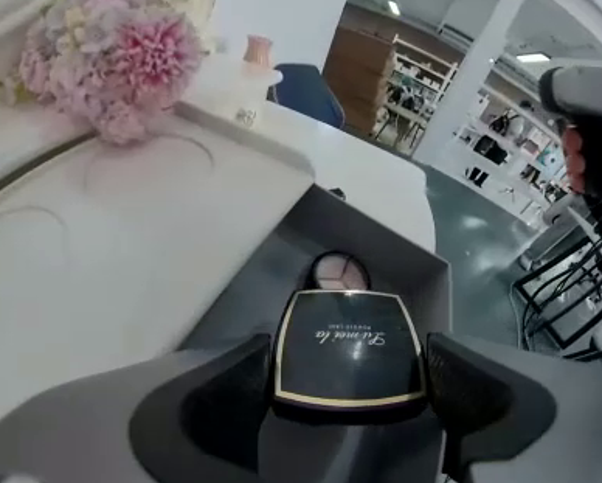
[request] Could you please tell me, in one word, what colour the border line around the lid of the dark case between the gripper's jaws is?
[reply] Gold
[request] Between the black compact at (343, 344) and point (235, 208), which is nearer the lens?
[reply] the black compact at (343, 344)
[request] Can you see whether point (337, 401) or point (213, 255) is farther from the camera?
[reply] point (213, 255)
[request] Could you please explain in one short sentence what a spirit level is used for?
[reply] A spirit level is used to check whether a surface is perfectly horizontal or vertical.
[request] Next: point (363, 415) or point (314, 62), which is closer to the camera?
[reply] point (363, 415)
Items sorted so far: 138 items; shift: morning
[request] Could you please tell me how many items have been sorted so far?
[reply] 138 items
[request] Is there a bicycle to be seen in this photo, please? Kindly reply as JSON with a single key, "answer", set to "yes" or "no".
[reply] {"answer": "no"}
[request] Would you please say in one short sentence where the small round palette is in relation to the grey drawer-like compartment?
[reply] The small round palette is inside the grey compartment.
[request] Does point (466, 159) appear closer to the camera than point (486, 241) in this picture? (yes/no)
[reply] no
